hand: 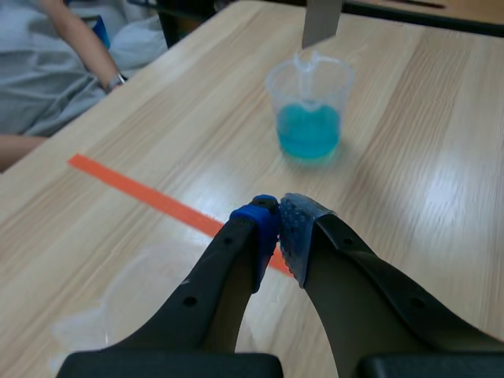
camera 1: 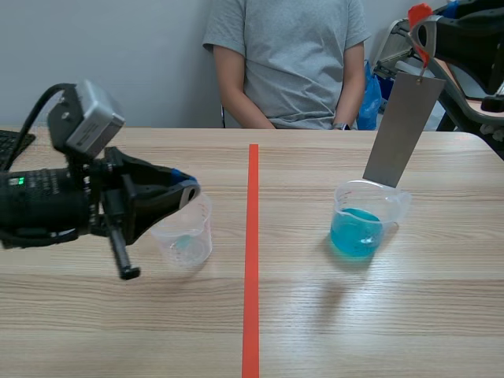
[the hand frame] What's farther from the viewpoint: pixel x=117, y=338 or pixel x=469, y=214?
Seen from the camera, of pixel x=117, y=338 and pixel x=469, y=214 the further one is pixel x=469, y=214.
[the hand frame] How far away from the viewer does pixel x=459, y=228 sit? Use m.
Pixel x=459, y=228 has a depth from the camera of 0.303 metres.
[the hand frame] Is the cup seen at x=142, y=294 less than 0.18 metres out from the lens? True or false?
False
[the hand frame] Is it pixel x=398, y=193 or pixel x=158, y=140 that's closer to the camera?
Comparing pixel x=398, y=193 with pixel x=158, y=140, the nearer to the camera is pixel x=398, y=193.
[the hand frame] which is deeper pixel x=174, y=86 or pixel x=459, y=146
Comparing pixel x=459, y=146 and pixel x=174, y=86, the more distant object is pixel x=174, y=86.
